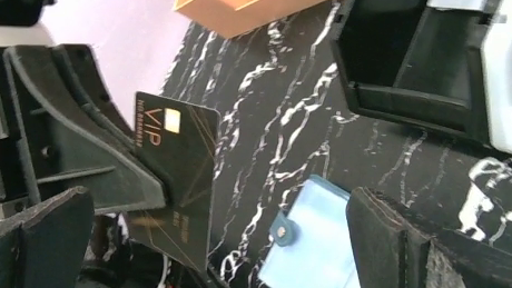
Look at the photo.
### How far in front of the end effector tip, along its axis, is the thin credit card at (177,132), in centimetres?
5.8 centimetres.

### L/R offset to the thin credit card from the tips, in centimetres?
Estimate: 2.3 centimetres to the left.

